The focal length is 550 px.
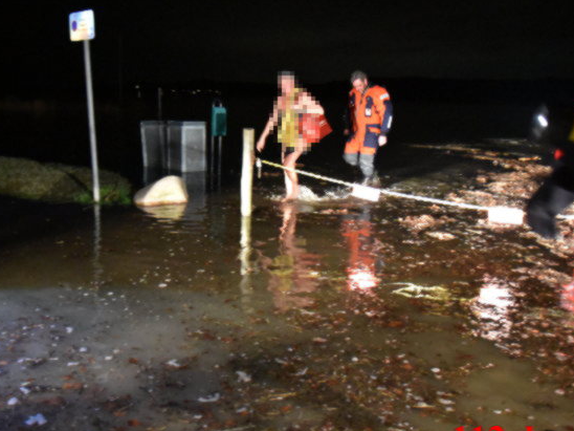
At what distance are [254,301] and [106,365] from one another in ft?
5.43

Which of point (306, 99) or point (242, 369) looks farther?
point (306, 99)

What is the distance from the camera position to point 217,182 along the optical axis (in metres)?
12.3

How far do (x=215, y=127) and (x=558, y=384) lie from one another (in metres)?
10.6

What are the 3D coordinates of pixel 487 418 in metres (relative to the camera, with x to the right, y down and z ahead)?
(1.24, 1.26, 3.45)

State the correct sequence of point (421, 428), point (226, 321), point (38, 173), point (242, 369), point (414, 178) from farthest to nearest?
point (414, 178) → point (38, 173) → point (226, 321) → point (242, 369) → point (421, 428)

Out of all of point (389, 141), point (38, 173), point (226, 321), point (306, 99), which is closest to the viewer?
point (226, 321)

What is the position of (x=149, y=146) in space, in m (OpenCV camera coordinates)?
(-3.48, -1.75, 13.65)

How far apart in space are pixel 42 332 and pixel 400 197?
785cm

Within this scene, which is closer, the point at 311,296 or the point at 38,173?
the point at 311,296

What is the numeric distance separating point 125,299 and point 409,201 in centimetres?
668

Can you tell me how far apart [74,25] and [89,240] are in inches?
140

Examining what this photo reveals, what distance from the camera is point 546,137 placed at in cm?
207

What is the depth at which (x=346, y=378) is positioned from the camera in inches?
152

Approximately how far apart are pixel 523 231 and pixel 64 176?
29.0 feet

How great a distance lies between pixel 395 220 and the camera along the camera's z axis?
29.1ft

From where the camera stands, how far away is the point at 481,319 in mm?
4980

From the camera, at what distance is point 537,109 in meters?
2.16

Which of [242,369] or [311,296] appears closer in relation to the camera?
[242,369]

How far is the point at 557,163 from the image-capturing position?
214 cm

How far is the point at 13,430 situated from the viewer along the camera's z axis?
316 cm

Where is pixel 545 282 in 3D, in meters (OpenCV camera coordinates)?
(2.80, 0.73, 6.01)

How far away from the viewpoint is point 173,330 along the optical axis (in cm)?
456
